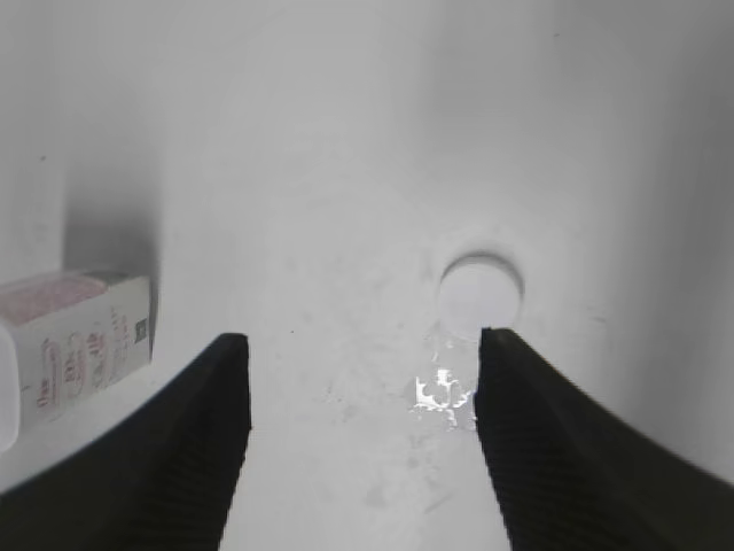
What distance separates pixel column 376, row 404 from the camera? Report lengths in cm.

Approx. 29.6 centimetres

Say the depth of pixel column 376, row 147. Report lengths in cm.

Approx. 26.6 centimetres

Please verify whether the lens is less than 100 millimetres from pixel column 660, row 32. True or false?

False

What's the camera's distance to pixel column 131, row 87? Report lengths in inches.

Approx. 11.4 inches

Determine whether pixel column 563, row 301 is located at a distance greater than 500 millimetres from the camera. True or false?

False

